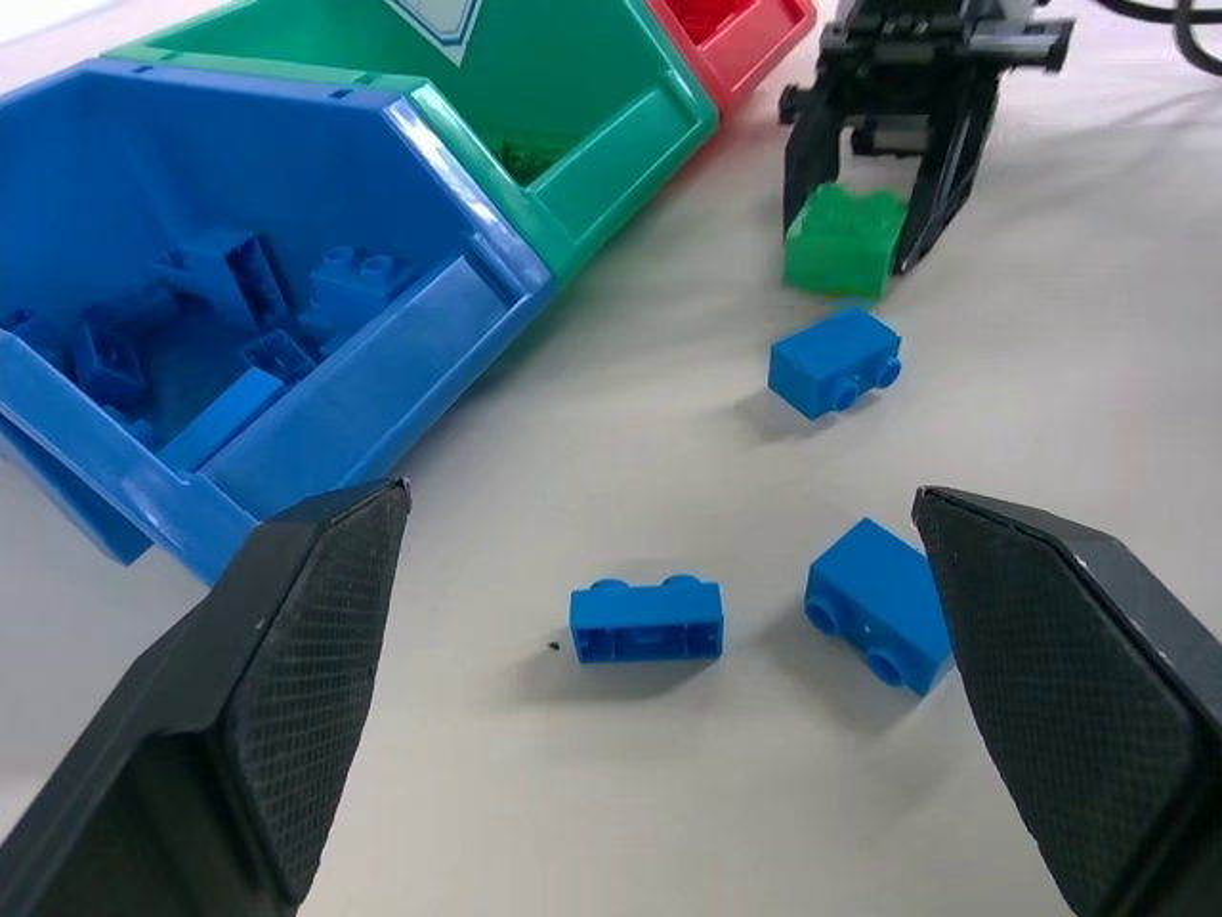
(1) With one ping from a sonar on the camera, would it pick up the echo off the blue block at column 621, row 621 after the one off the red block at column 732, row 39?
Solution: No.
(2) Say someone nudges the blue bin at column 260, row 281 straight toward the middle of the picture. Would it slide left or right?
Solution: Right.
